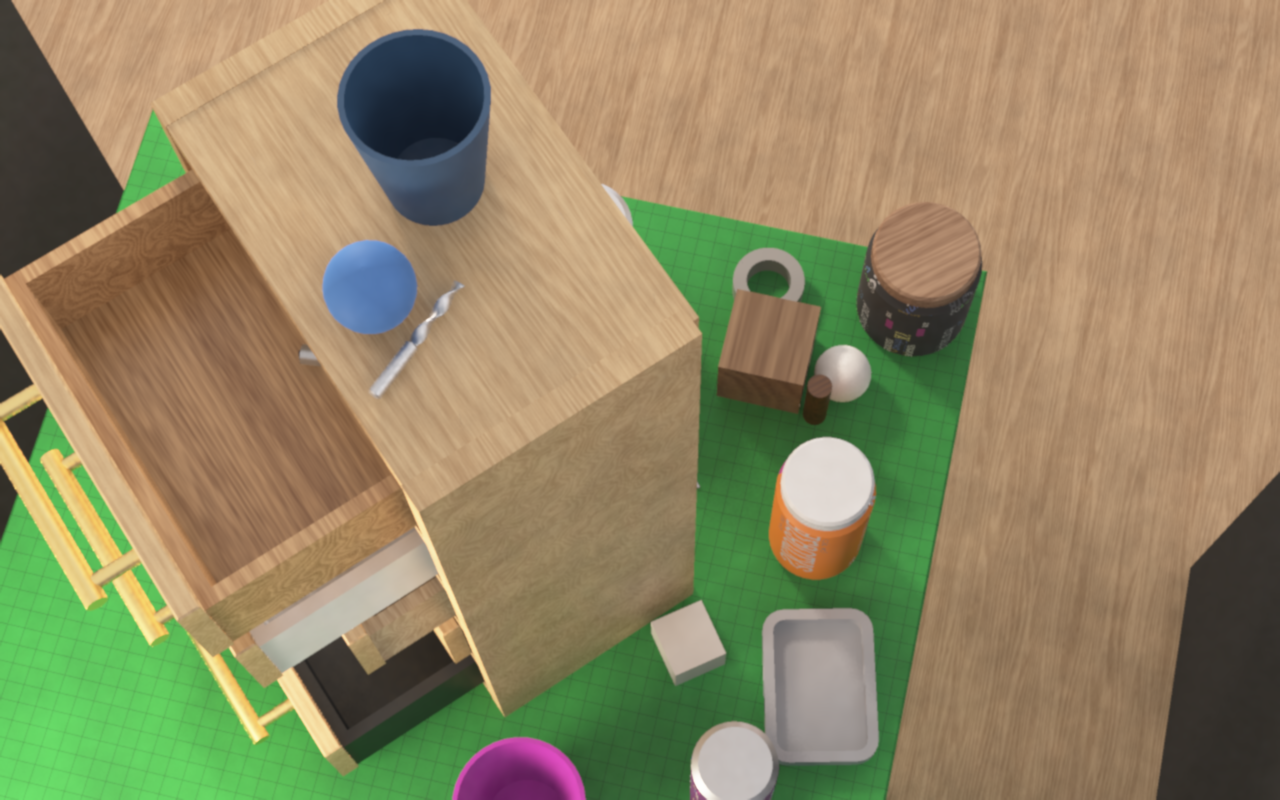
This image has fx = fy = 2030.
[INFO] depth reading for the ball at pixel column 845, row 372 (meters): 1.4
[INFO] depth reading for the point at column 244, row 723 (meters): 1.3
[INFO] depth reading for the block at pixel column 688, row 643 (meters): 1.3
